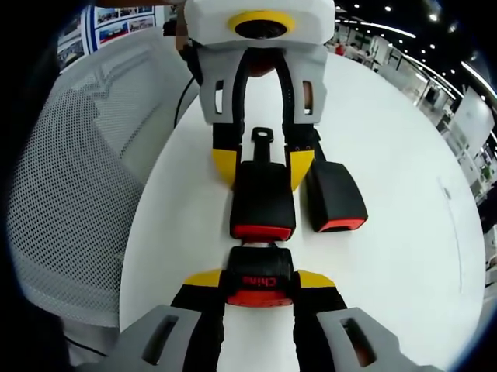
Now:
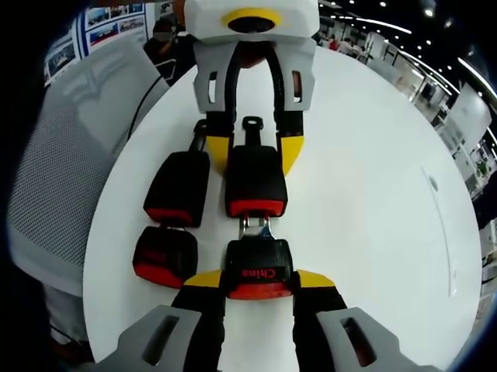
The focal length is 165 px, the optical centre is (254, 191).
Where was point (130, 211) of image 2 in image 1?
[189, 225]
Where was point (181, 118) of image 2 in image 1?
hidden
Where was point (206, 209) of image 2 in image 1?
hidden
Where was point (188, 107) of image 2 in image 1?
hidden
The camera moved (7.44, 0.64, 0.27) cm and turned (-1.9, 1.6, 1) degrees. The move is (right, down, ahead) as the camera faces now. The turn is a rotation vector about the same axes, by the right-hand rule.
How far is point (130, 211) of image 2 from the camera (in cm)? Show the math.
Same point in image 1: (189, 225)
Lens distortion: too large to triangulate
Depth by eye ≈ 14.9 cm
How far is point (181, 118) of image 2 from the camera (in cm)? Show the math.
Same point in image 1: hidden, so can't triangulate
Depth by eye ≈ 23.4 cm
